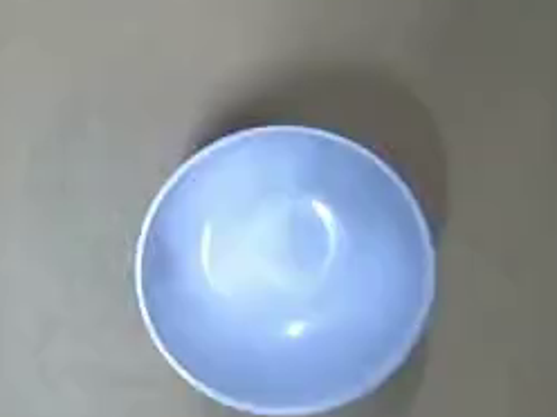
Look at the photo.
1. The purple bowl — how wide is it in reality?
about 14 centimeters
